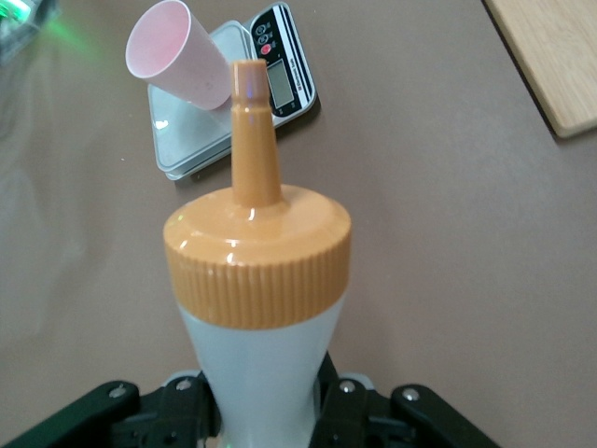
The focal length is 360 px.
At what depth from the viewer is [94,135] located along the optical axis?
1.787ft

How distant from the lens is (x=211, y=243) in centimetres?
8.5

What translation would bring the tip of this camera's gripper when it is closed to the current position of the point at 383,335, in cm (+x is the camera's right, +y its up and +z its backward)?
(8.0, -3.2, -13.5)

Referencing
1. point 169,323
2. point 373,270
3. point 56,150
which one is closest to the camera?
point 373,270

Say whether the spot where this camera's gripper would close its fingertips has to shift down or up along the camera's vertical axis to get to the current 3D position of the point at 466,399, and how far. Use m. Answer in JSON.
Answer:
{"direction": "down", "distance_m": 0.068}

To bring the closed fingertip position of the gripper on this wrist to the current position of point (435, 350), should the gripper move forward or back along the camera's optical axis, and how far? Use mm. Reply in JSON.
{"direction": "forward", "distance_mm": 116}

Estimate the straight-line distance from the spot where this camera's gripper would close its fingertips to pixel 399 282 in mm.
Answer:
167

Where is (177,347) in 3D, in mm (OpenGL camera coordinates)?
(-135, -134, -394)

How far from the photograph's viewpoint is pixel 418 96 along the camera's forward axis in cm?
32.5

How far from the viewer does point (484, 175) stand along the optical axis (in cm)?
28.8

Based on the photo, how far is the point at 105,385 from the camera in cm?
11.2

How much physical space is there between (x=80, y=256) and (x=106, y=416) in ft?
1.56

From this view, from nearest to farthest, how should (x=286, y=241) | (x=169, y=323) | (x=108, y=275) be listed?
(x=286, y=241), (x=169, y=323), (x=108, y=275)

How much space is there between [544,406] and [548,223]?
12.7cm

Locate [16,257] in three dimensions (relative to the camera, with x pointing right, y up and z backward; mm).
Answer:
(-460, -51, -578)

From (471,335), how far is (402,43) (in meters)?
0.27

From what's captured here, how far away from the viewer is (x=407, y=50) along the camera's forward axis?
0.34 m

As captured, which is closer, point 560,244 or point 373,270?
point 560,244

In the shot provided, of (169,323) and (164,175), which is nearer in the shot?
(169,323)

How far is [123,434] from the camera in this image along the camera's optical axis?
100 millimetres

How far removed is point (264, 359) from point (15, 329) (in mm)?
626

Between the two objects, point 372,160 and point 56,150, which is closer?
point 372,160

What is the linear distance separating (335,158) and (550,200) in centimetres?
18.1

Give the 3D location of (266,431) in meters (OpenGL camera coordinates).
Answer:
(-0.011, -0.065, -0.113)

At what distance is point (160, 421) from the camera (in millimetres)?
94

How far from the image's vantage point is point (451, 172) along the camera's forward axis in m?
0.30

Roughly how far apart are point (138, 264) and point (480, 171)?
0.39 metres
